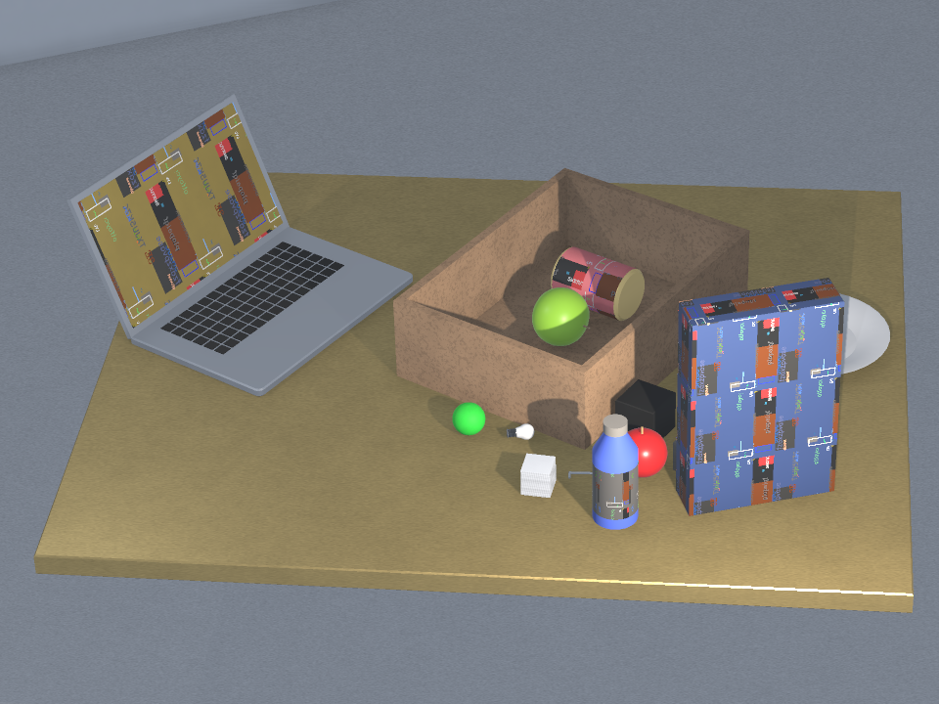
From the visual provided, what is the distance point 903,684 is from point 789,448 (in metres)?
0.847

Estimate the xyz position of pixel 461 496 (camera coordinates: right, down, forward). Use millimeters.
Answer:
(-10, 181, 3667)

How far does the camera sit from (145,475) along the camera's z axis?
372.1 centimetres

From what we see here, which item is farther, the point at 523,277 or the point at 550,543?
the point at 523,277

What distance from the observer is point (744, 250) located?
12.941 ft

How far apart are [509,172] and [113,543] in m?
2.090

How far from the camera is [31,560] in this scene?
4617 mm

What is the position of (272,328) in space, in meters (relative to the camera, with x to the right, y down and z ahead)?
(-0.267, -0.032, 3.968)

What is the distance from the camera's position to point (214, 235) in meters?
4.076

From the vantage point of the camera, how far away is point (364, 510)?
364.8 centimetres

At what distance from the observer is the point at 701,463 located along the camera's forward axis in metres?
3.578

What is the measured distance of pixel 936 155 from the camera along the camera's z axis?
5558 mm

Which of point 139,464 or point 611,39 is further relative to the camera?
point 611,39

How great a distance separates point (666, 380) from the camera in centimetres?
386.1

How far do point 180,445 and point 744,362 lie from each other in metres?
0.759

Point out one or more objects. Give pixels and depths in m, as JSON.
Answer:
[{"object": "laptop", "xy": [221, 258], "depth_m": 4.084}, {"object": "box", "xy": [758, 395], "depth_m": 3.541}]

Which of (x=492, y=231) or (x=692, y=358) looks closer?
(x=692, y=358)

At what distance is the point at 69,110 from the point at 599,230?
1991 millimetres
